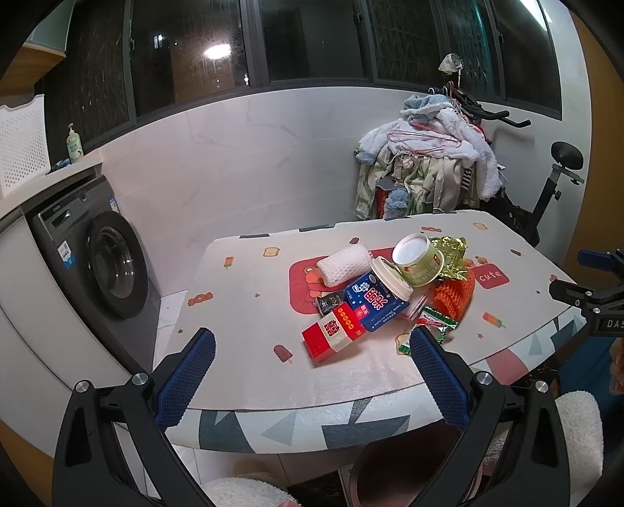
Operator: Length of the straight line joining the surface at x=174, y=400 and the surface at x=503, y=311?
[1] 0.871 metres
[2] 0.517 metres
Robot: 2
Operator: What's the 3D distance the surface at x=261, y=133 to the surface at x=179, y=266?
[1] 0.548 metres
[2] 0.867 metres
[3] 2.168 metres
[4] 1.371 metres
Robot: 2
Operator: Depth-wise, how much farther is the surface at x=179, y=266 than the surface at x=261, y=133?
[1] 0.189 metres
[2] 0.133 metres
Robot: 1
